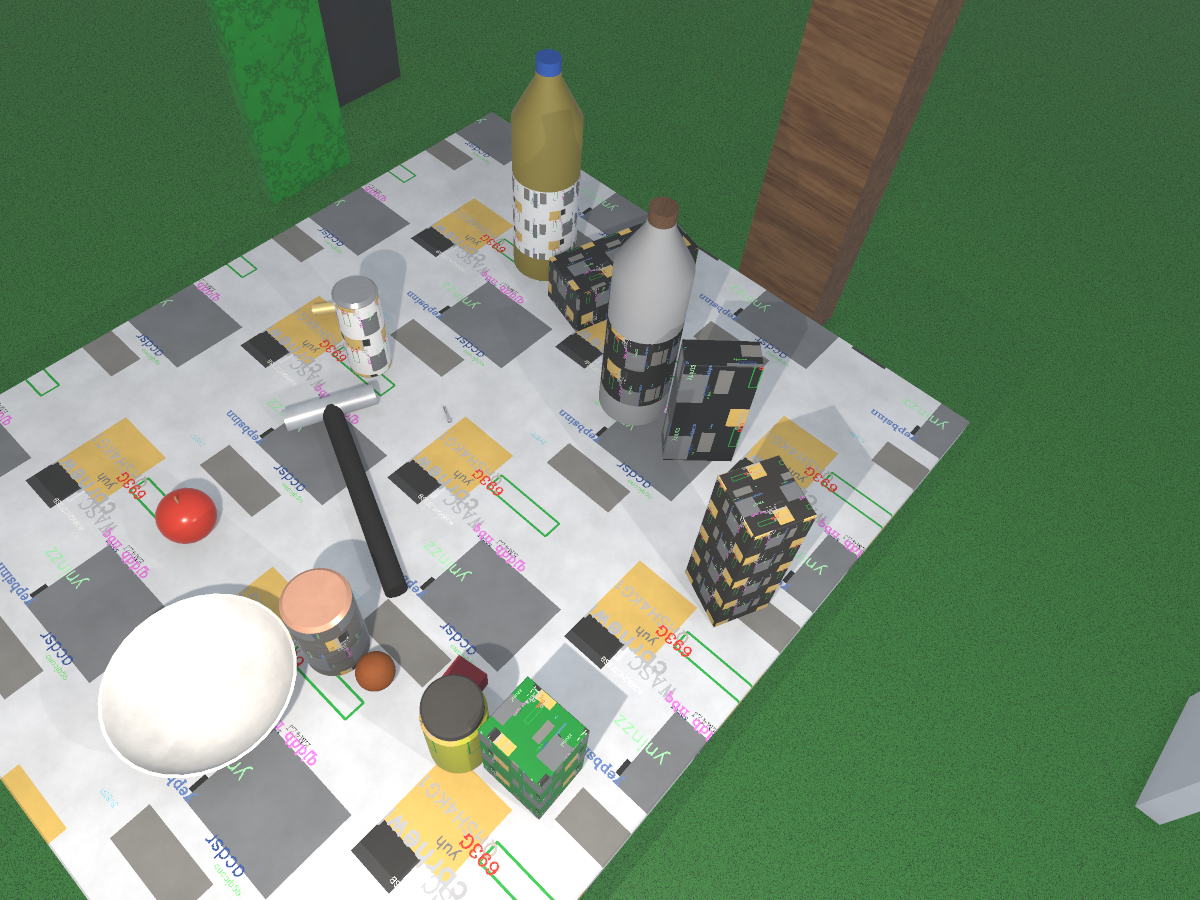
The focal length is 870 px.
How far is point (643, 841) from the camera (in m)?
1.683
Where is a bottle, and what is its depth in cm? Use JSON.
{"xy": [646, 317], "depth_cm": 93.0}
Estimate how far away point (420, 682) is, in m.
0.893
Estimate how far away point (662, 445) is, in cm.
107.3
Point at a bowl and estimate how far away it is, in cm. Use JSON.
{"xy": [197, 685], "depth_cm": 87.2}
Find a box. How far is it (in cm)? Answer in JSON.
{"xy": [533, 746], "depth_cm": 73.9}
